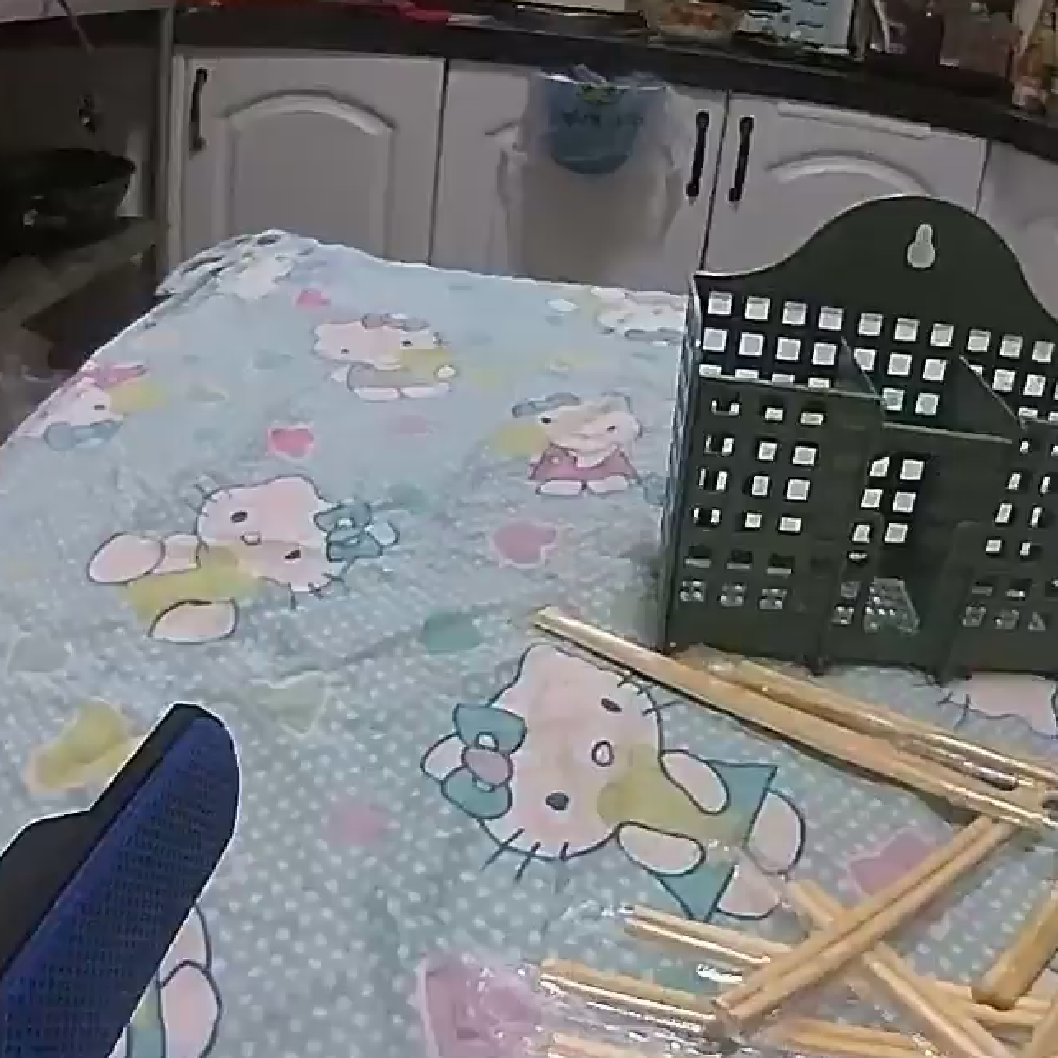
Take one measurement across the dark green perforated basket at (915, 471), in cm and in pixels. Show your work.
Actual span ≈ 17.4 cm
Edge pixels: (899, 663), (950, 205)
Span in the image = √((950 - 899)² + (663 - 205)²) = 461 px
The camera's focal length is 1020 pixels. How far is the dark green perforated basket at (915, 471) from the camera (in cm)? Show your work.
Distance = focal length · actual span / span in the image = 1020 · 17.4 / 461 = 38.5 cm
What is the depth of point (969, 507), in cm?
33.8
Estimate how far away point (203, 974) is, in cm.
20.3
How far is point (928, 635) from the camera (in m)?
0.361
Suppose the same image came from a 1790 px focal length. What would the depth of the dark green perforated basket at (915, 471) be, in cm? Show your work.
Distance = focal length · actual span / span in the image = 1790 · 17.4 / 461 = 67.6 cm
